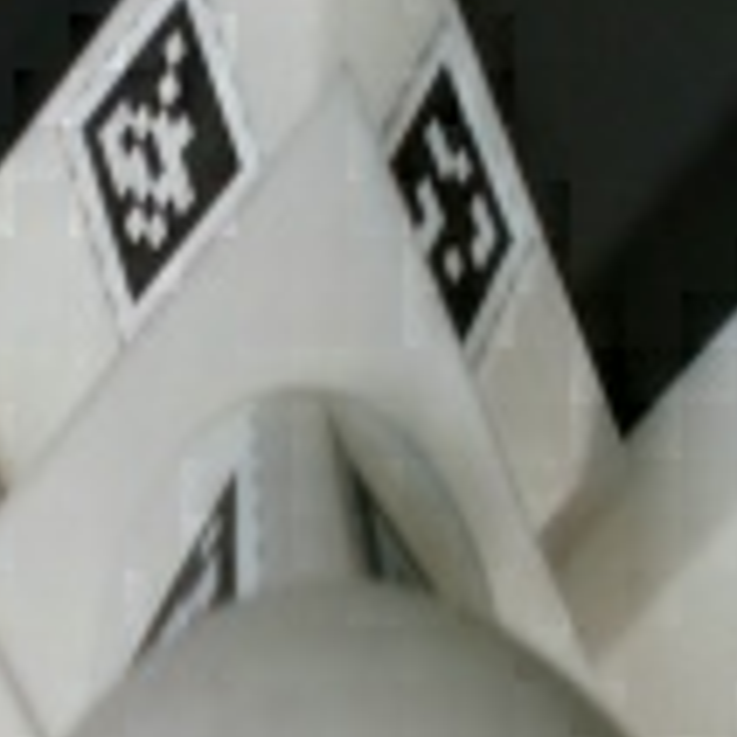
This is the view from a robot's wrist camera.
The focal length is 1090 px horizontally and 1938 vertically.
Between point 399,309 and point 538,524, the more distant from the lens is point 538,524.
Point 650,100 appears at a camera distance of 186 mm.
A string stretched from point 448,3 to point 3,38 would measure 70 mm.
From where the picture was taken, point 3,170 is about 166 mm away.
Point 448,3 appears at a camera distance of 168 mm.
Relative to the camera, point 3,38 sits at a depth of 172 mm.
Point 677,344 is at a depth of 193 mm.
